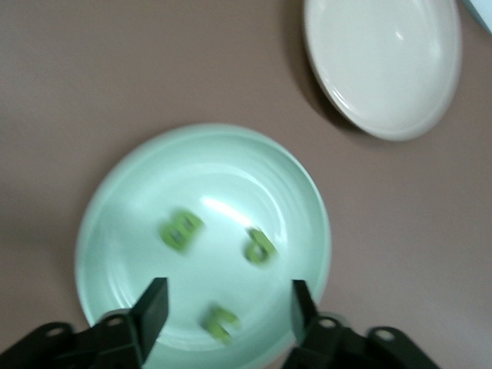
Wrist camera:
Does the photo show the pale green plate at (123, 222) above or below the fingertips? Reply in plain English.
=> The pale green plate at (123, 222) appears above the fingertips in the photo.
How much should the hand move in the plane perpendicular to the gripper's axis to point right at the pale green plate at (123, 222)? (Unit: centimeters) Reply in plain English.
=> It needs 8.0 centimeters to the left and 3.3 centimeters up.
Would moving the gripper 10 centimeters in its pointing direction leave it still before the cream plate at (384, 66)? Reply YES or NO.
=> YES
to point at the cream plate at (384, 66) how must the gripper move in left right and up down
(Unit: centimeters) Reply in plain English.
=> Correction is 15.5 centimeters to the right and 17.8 centimeters up.
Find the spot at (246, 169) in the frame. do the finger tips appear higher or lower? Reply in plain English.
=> The finger tips are lower in the frame.
